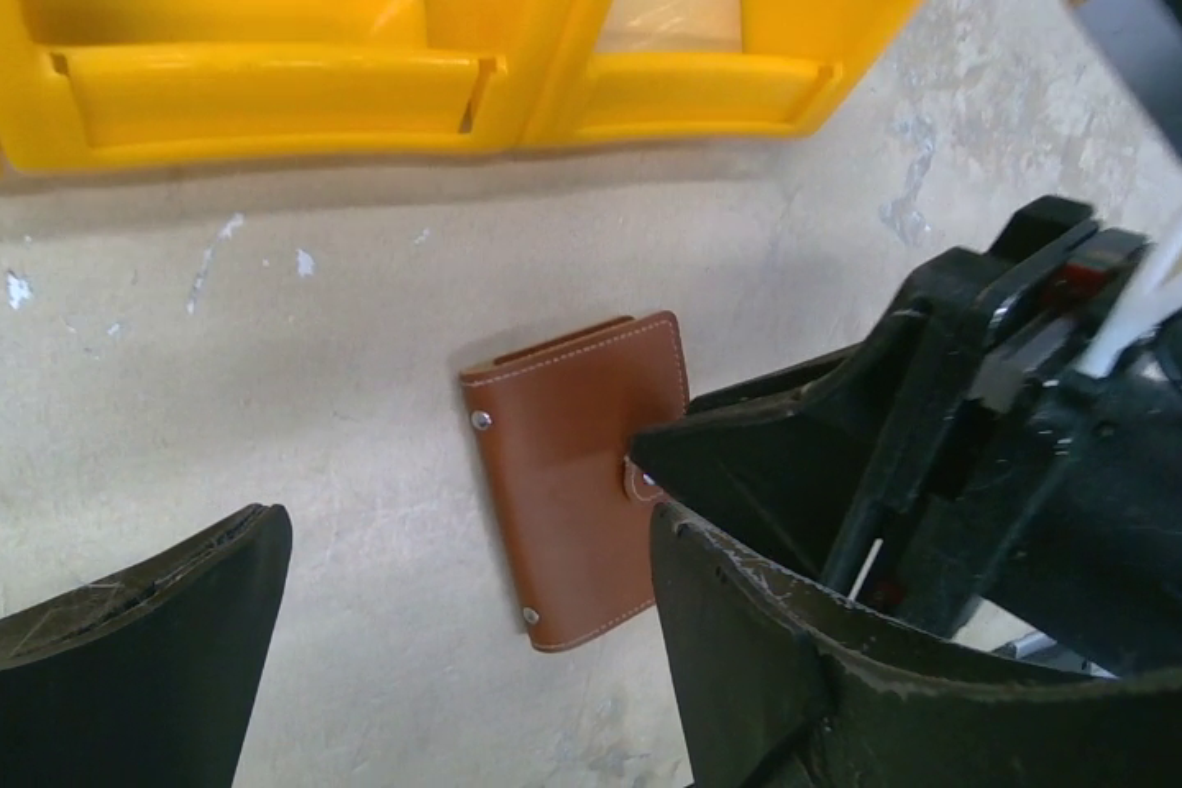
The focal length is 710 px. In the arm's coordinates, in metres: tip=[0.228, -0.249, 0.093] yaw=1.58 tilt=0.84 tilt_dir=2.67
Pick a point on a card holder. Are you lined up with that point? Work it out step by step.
Card holder: at (562, 398)
Where the gripper would land if it went straight down: (357, 455)
Offset right in the image ~ 0.065 m
Offset up in the image ~ 0.016 m
Image right, in the arm's axes = (cos(yaw), sin(yaw)) = (cos(1.58), sin(1.58)) = (-0.009, 1.000)
Image up, in the arm's axes = (-sin(yaw), cos(yaw)) = (-1.000, -0.009)
Move = offset right * image right + offset up * image up = 0.065 * (-0.009, 1.000) + 0.016 * (-1.000, -0.009) = (-0.017, 0.065) m
Target = tip + move = (0.228, -0.249) + (-0.017, 0.065) = (0.211, -0.184) m
Length of the move = sqrt((-0.017)**2 + 0.065**2) = 0.067 m
Lined up (within 0.02 m)? 0.067 >= 0.02, so no
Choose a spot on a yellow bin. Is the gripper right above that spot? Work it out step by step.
Yellow bin: at (127, 82)
Where the gripper would land if it went straight down: (357, 455)
Offset right in the image ~ -0.059 m
Offset up in the image ~ 0.089 m
Image right, in the arm's axes = (cos(yaw), sin(yaw)) = (cos(1.58), sin(1.58)) = (-0.009, 1.000)
Image up, in the arm's axes = (-sin(yaw), cos(yaw)) = (-1.000, -0.009)
Move = offset right * image right + offset up * image up = -0.059 * (-0.009, 1.000) + 0.089 * (-1.000, -0.009) = (-0.088, -0.060) m
Target = tip + move = (0.228, -0.249) + (-0.088, -0.060) = (0.140, -0.309) m
Length of the move = sqrt((-0.088)**2 + (-0.060)**2) = 0.107 m
Lined up (within 0.02 m)? 0.107 >= 0.02, so no
